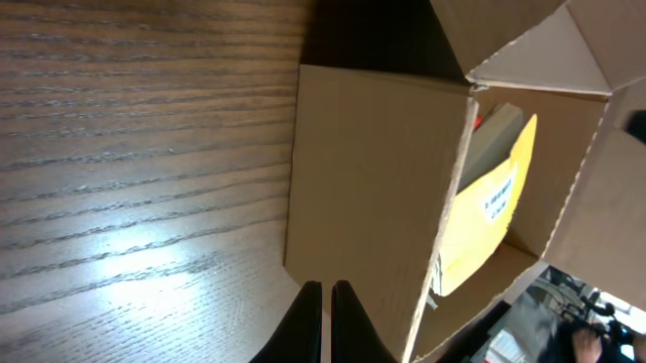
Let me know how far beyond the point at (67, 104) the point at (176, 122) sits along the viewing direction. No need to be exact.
0.03 metres
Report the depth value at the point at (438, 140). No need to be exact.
0.11 metres
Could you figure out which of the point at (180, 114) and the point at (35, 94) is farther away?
the point at (180, 114)
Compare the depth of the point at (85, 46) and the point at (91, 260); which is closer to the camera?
the point at (85, 46)
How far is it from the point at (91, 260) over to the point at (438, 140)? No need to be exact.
0.15 metres
